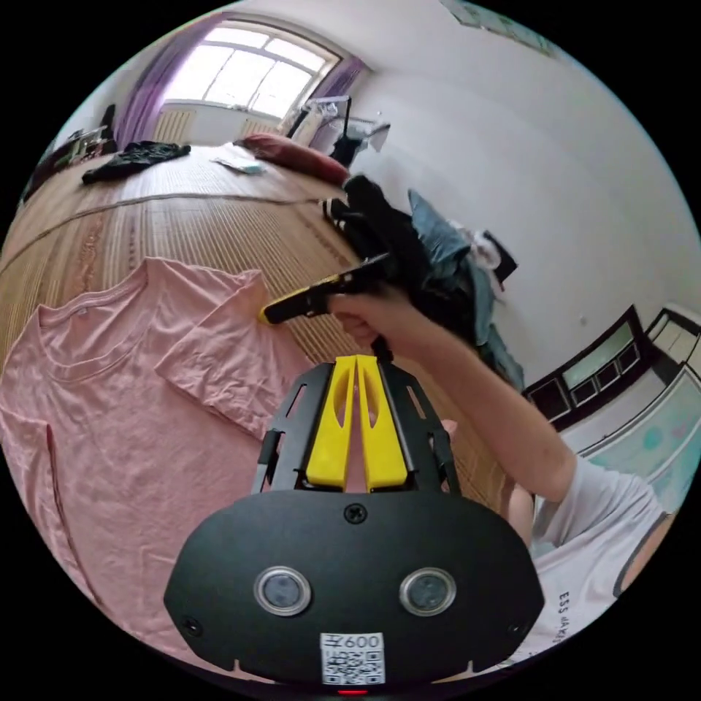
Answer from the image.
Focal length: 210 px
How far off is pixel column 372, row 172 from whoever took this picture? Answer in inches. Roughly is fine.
The camera is 98 inches from pixel column 372, row 172.
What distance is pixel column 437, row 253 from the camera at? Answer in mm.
Pixel column 437, row 253 sits about 567 millimeters away.
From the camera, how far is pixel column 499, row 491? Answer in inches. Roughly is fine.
It's 17 inches away.
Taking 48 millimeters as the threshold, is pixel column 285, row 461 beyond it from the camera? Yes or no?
yes
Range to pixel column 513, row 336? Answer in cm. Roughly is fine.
That's 245 centimeters.
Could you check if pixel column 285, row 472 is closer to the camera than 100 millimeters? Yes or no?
yes
